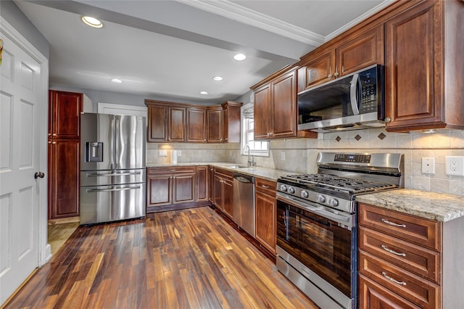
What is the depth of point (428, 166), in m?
1.545
